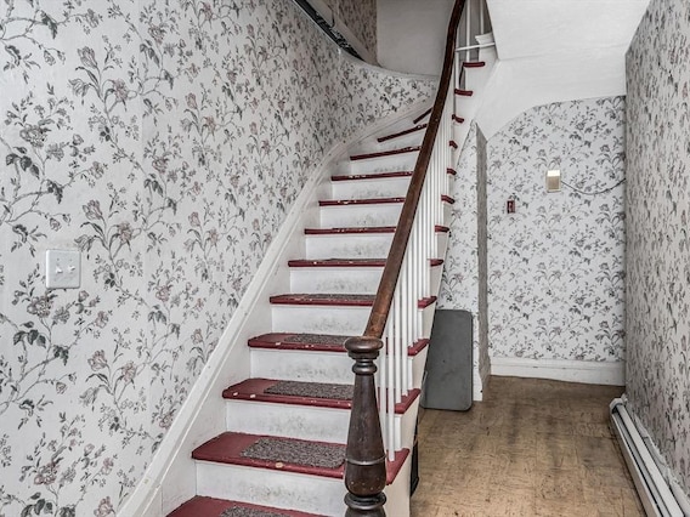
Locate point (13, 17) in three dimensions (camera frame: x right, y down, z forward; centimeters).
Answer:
(-91, -66, 139)

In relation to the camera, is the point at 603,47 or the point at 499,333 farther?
the point at 499,333

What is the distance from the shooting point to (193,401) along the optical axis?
2.12 meters

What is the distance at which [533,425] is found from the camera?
3377 mm

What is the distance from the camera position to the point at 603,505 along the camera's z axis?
2359 millimetres

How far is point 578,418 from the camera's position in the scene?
350 centimetres

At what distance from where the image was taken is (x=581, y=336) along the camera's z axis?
169 inches

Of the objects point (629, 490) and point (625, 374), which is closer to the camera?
point (629, 490)

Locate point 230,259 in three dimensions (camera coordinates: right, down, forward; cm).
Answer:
(-55, 0, 244)

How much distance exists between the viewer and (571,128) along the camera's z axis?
170 inches

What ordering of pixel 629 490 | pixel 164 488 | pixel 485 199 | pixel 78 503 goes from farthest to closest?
1. pixel 485 199
2. pixel 629 490
3. pixel 164 488
4. pixel 78 503

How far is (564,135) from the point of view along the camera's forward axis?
14.2 feet

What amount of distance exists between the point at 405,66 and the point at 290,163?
2592mm

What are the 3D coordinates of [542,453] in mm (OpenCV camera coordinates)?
(1150, 1136, 2934)

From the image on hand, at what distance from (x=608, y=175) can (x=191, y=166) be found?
11.6 feet

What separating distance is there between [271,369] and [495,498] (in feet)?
4.09

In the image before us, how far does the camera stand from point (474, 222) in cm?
405

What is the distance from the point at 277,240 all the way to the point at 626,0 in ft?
7.76

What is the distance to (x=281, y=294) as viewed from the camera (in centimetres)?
288

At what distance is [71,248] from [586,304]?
3991 millimetres

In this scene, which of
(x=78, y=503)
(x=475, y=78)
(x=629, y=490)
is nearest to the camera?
(x=78, y=503)

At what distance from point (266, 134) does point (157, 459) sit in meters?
1.71

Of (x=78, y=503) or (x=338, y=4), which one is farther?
(x=338, y=4)
